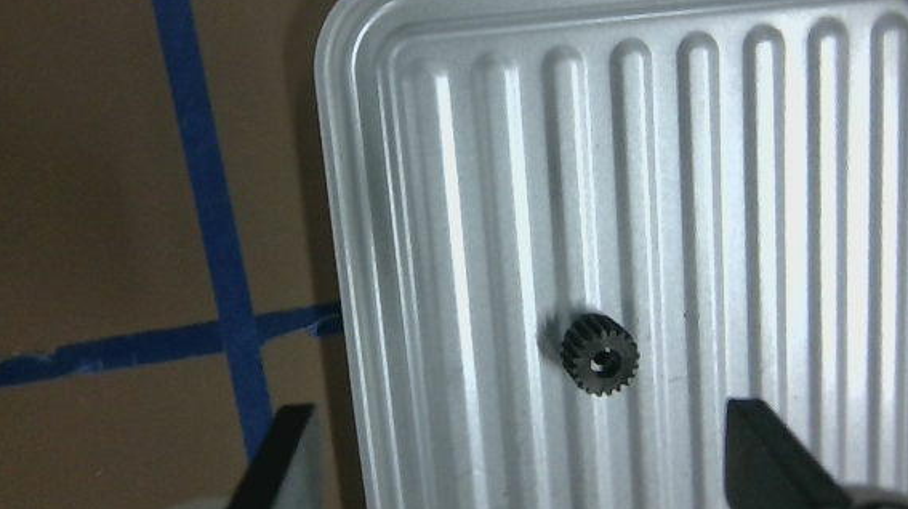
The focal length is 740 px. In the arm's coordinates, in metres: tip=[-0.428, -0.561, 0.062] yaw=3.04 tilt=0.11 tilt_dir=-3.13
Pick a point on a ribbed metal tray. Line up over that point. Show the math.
Ribbed metal tray: pixel (681, 140)
Where the gripper would land: (478, 324)
Gap right in the picture ~ 0.063 m
Gap up in the picture ~ 0.055 m
Picture right, in the arm's axes = (cos(yaw), sin(yaw)) = (cos(3.04), sin(3.04)) = (-0.995, 0.101)
Picture up, in the arm's axes = (-sin(yaw), cos(yaw)) = (-0.101, -0.995)
Move = gap right * picture right + gap up * picture up = 0.063 * (-0.995, 0.101) + 0.055 * (-0.101, -0.995) = (-0.068, -0.048) m
Goal = tip + move = (-0.428, -0.561) + (-0.068, -0.048) = (-0.496, -0.609) m
Distance to move = sqrt((-0.068)**2 + (-0.048)**2) = 0.083 m
Lined up to begin with (within 0.02 m)? 0.083 >= 0.02, so no
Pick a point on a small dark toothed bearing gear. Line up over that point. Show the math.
Small dark toothed bearing gear: pixel (599, 356)
Where the gripper would land: (478, 324)
Gap right in the picture ~ 0.036 m
Gap up in the picture ~ -0.009 m
Picture right, in the arm's axes = (cos(yaw), sin(yaw)) = (cos(3.04), sin(3.04)) = (-0.995, 0.101)
Picture up, in the arm's axes = (-sin(yaw), cos(yaw)) = (-0.101, -0.995)
Move = gap right * picture right + gap up * picture up = 0.036 * (-0.995, 0.101) + (-0.009) * (-0.101, -0.995) = (-0.035, 0.013) m
Goal = tip + move = (-0.428, -0.561) + (-0.035, 0.013) = (-0.463, -0.548) m
Distance to move = sqrt((-0.035)**2 + 0.013**2) = 0.037 m
Lined up to begin with (within 0.02 m)? 0.037 >= 0.02, so no
